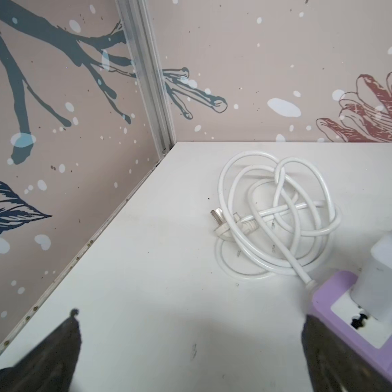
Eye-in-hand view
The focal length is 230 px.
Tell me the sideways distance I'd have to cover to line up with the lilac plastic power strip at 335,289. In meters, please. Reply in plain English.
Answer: The side offset from the fingertips to the lilac plastic power strip at 335,289 works out to 0.118 meters right.
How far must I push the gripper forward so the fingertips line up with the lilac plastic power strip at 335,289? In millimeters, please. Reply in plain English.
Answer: The gripper's remaining advance to be level with the lilac plastic power strip at 335,289 is 69 millimeters.
